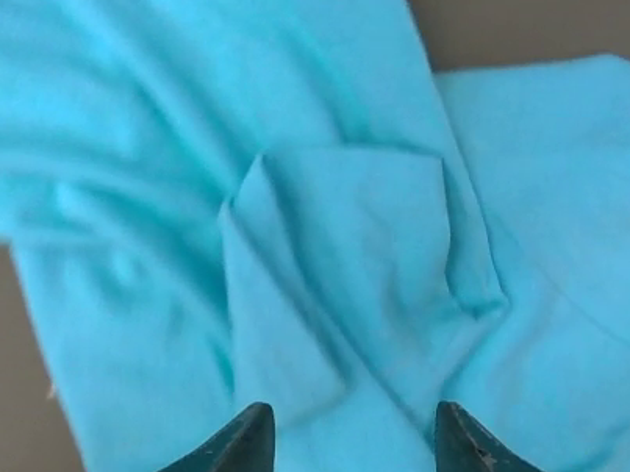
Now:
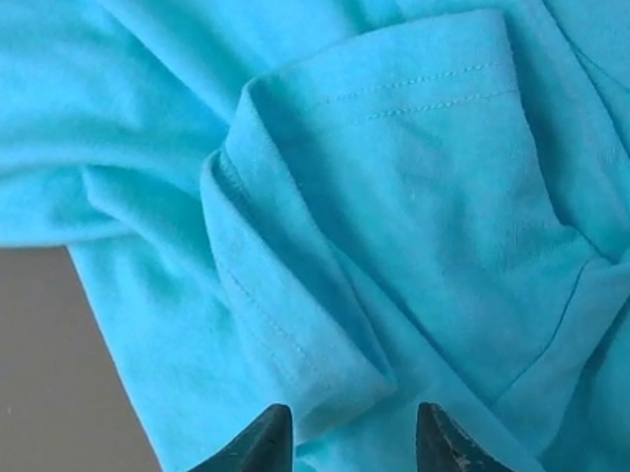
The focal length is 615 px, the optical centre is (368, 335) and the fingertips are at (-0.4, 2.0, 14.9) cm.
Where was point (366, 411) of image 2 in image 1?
[324, 409]
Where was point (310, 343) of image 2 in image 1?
[293, 355]
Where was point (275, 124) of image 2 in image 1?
[278, 191]
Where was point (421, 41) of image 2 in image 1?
[390, 165]
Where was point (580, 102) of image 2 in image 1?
[474, 222]
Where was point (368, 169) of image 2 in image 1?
[337, 236]
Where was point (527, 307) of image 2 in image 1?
[425, 343]
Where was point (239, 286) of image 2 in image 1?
[247, 310]
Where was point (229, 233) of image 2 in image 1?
[243, 269]
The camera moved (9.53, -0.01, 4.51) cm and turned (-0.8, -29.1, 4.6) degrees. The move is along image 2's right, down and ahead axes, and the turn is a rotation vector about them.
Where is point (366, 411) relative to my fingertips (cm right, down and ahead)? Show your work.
Match in image 1: (324, 409)
Lens distortion: small
Corrected for the turn = (324, 409) rotated by (0.8, 29.1, -4.6) degrees = (661, 397)
Parallax in x = 661 − 366 = 295 px
Pixels from centre = 661 − 368 = 293 px
Depth = (focal length × move right − pixels from centre × move ahead) / parallax = (615 × 9.53 − 293 × 4.51) / 295 = (5860.95 − 1321.43) / 295 = 4539.52 / 295 = 15.4 cm
Right of the camera = (x − centre x) × depth / focal length = (366 − 368) × 15.4 / 615 = -0.1 cm
Down from the camera = (y − centre y) × depth / focal length = (411 − 335) × 15.4 / 615 = 1.9 cm
From the fingertips = (right, down, depth) − fingertips = (-0.1, 1.9, 15.4) − (-0.4, 2.0, 14.9) = (0.3, -0.1, 0.5) cm
If I closed now, would that point be between the fingertips? yes
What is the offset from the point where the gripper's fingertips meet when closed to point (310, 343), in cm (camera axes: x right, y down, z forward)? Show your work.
Match in image 1: (293, 355)
Lens distortion: small
Corrected for the turn = (293, 355) rotated by (0.8, 29.1, -4.6) degrees = (620, 340)
Parallax in x = 620 − 310 = 310 px
Pixels from centre = 620 − 368 = 252 px
Depth = (focal length × move right − pixels from centre × move ahead) / parallax = (615 × 9.53 − 252 × 4.51) / 310 = (5860.95 − 1136.52) / 310 = 4724.43 / 310 = 15.2 cm
Right of the camera = (x − centre x) × depth / focal length = (310 − 368) × 15.2 / 615 = -1.4 cm
Down from the camera = (y − centre y) × depth / focal length = (343 − 335) × 15.2 / 615 = 0.2 cm
From the fingertips = (right, down, depth) − fingertips = (-1.4, 0.2, 15.2) − (-0.4, 2.0, 14.9) = (-1.0, -1.8, 0.3) cm
If I closed now, would that point be between the fingertips? no
